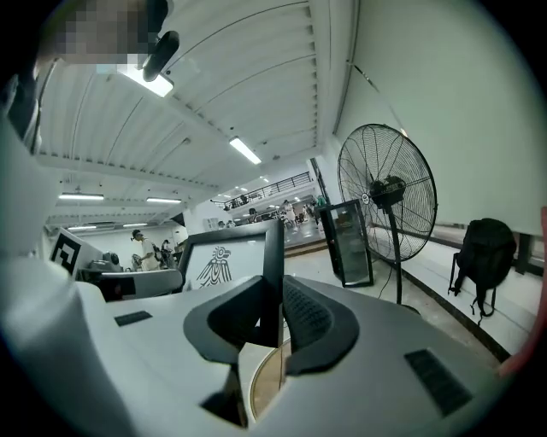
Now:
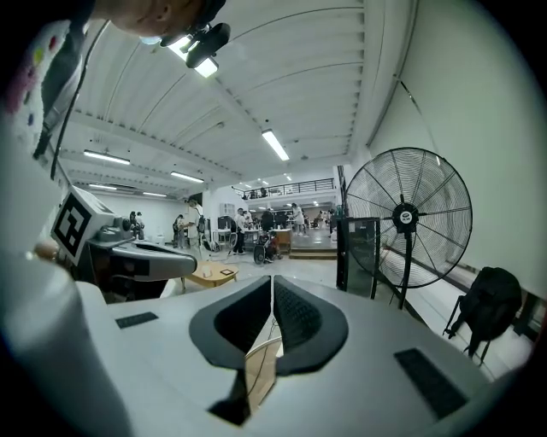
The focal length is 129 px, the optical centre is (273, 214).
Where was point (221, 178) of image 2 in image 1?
[198, 194]
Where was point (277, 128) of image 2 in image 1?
[243, 134]
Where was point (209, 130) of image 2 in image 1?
[177, 148]
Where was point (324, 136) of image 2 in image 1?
[291, 132]
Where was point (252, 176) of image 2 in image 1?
[229, 185]
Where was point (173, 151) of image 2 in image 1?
[144, 177]
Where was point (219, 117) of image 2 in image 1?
[183, 133]
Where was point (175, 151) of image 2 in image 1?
[147, 176]
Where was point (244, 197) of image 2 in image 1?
[226, 208]
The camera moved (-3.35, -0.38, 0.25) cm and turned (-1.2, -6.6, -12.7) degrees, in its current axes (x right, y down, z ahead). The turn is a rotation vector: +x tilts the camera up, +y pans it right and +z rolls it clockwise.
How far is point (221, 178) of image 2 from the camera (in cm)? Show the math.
Match in image 1: (198, 194)
Lens distortion: too large to triangulate
Depth ≈ 455.2 cm
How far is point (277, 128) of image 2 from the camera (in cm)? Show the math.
Match in image 1: (243, 134)
Lens distortion: too large to triangulate
Depth ≈ 227.2 cm
